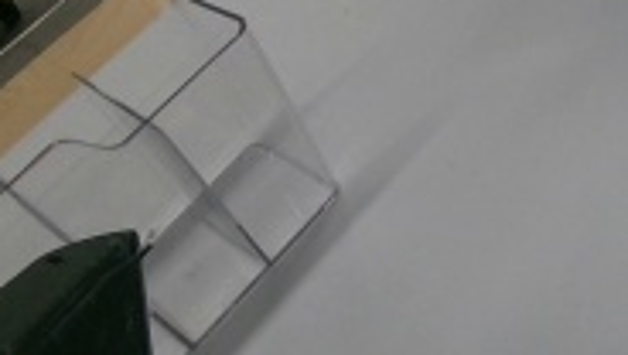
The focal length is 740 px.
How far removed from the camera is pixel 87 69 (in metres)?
0.26

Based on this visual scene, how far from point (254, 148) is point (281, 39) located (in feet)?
0.43

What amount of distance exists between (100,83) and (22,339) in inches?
8.00

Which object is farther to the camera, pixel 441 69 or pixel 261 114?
pixel 441 69

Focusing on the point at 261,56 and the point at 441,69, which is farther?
the point at 441,69

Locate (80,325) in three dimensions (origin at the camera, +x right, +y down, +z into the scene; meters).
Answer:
(-0.024, 0.016, 0.080)

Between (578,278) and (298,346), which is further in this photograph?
(298,346)

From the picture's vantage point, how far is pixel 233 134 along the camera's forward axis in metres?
0.24

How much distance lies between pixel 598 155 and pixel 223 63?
0.440ft

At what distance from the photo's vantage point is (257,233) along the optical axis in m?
0.27

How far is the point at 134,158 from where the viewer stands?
224 mm

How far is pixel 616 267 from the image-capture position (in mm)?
228

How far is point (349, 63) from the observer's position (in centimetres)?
34.1

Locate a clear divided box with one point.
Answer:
(87, 155)

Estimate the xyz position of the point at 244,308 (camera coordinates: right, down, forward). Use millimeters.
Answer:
(-25, 49, 277)

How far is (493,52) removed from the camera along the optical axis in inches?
12.23

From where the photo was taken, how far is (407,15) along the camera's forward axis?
13.66 inches

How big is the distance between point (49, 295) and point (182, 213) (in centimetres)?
16.5
